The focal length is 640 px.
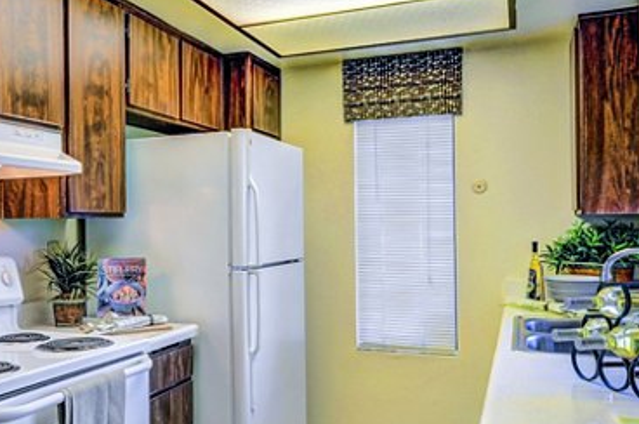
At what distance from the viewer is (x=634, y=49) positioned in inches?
118

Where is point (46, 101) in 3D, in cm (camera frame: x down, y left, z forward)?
(-40, 98, 218)

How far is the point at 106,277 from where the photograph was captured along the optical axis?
2489 millimetres

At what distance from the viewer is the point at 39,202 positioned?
234 cm

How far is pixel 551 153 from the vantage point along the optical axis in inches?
143

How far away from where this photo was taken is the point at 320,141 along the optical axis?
13.1ft

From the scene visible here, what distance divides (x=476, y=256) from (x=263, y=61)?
1648mm

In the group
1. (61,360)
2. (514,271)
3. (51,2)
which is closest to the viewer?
(61,360)

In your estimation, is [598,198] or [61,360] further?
[598,198]

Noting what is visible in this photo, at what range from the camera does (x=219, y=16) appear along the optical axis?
274 centimetres

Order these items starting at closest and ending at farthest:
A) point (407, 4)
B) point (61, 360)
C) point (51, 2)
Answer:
point (61, 360), point (51, 2), point (407, 4)

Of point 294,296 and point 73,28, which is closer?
point 73,28

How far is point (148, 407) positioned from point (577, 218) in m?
2.42

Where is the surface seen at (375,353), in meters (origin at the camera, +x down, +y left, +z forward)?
(0.85, -0.33, 3.87)

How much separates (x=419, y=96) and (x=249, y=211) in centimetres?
153

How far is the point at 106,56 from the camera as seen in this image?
250 cm

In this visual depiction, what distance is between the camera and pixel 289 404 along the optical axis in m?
3.11

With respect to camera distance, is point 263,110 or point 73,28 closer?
point 73,28

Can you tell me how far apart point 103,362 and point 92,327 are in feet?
1.36

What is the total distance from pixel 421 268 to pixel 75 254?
204 cm

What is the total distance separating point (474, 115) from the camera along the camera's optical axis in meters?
3.73

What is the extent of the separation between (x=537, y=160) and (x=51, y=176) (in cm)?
258

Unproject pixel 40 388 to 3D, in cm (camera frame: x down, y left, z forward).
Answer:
(50, 78, 171)
